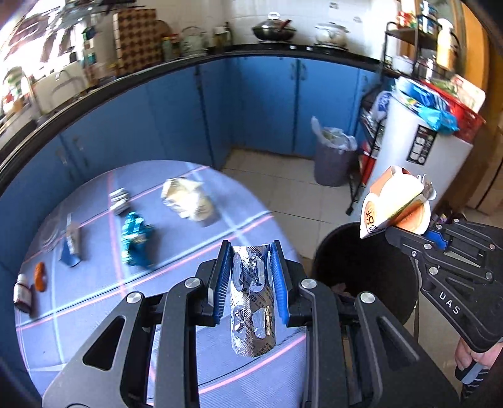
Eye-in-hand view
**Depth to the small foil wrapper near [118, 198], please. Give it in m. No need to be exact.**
Its depth is about 0.28 m.

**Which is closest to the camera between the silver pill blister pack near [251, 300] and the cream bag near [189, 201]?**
Pretty sure it's the silver pill blister pack.

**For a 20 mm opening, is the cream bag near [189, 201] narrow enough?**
no

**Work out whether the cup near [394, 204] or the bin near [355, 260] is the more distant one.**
The farther one is the bin.

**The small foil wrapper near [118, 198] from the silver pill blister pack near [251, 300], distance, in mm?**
Around 306 mm.

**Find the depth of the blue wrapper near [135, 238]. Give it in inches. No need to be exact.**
8 in from the camera.

